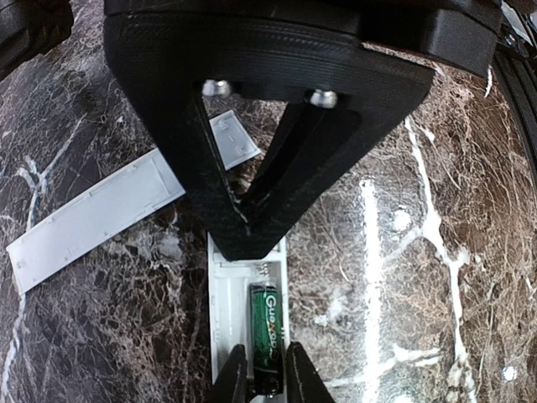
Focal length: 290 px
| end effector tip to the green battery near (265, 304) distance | 1.9 centimeters |
